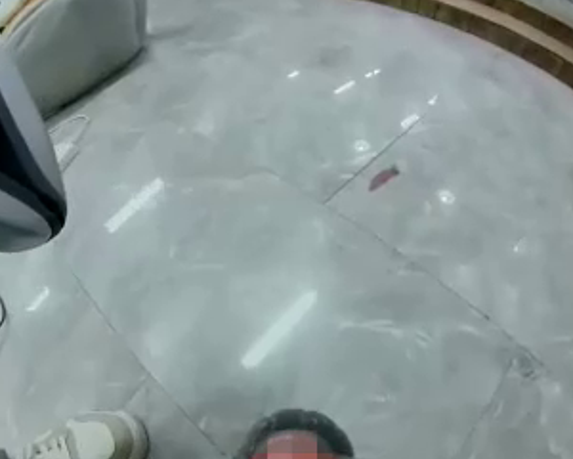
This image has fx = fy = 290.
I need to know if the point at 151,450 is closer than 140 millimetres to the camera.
No
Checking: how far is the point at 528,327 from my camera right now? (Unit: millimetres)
377 millimetres
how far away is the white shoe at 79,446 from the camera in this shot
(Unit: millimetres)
255 millimetres
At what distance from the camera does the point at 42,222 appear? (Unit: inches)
4 inches
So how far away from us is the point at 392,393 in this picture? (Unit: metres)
0.34 metres
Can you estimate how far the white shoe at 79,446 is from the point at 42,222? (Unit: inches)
14 inches
